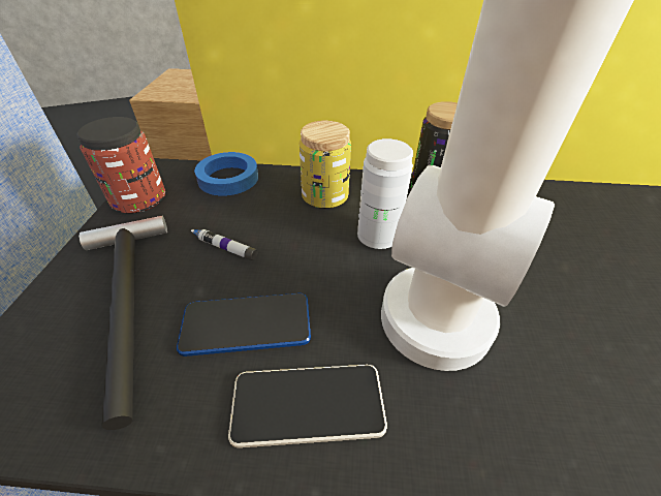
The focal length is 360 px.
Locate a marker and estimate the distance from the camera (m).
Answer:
[226, 244], 0.508 m

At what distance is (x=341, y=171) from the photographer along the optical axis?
549mm

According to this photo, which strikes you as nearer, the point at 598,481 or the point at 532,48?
the point at 532,48

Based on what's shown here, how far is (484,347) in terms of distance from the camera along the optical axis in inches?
14.74

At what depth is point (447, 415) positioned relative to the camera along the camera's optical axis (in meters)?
0.355

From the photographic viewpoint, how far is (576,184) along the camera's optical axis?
658 mm

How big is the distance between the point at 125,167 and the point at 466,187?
0.482 metres

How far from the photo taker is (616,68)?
824 mm

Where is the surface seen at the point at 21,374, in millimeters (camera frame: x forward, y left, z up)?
(380, 330, -135)

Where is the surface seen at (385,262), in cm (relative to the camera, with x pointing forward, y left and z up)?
(50.6, -7.8, -2.1)

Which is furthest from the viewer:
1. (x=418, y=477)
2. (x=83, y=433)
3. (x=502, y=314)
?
(x=502, y=314)

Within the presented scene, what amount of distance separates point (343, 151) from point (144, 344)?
14.38 inches

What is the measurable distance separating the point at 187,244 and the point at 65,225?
0.401 m

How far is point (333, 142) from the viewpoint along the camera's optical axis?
51.3cm

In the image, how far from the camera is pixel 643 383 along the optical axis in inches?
15.02

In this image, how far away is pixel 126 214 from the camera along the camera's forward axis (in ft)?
1.895

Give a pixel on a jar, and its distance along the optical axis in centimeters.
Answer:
(324, 163), 53.0 centimeters

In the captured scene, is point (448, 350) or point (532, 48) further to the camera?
point (448, 350)

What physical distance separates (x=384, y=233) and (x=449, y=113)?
20.9 cm
